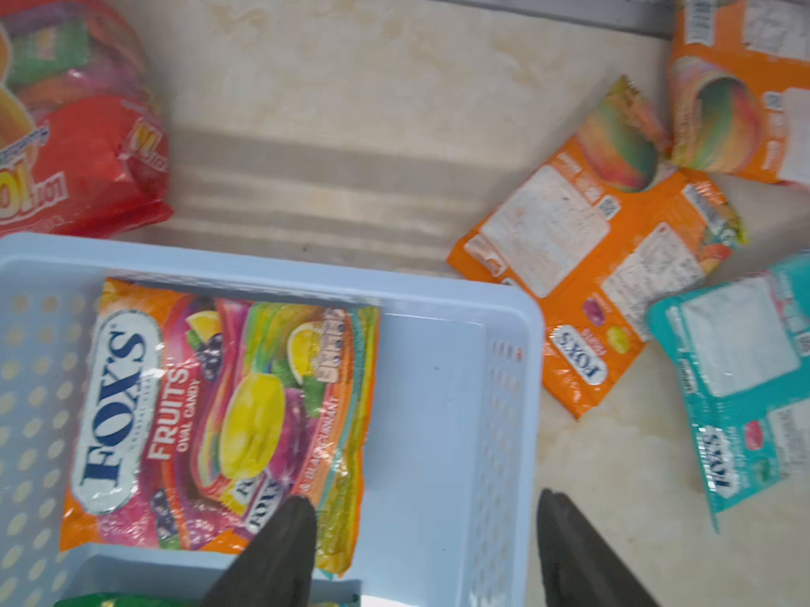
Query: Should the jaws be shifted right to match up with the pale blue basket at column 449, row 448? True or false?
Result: true
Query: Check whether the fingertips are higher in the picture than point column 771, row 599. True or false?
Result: true
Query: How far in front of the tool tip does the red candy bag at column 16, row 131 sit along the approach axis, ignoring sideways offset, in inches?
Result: approximately 6.0 inches
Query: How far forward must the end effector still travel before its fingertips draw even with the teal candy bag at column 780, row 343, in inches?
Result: approximately 5.7 inches
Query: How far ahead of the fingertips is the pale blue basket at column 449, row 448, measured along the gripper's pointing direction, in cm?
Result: approximately 11.9 centimeters
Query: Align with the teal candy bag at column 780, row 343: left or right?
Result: right
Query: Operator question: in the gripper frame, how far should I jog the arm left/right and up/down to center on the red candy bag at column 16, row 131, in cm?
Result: 21.7 centimeters to the left / 5.9 centimeters up
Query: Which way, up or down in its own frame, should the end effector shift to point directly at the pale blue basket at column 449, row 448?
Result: down
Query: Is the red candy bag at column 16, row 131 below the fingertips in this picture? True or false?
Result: false
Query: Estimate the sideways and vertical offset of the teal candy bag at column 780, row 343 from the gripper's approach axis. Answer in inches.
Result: 8.6 inches to the right / 2.3 inches down
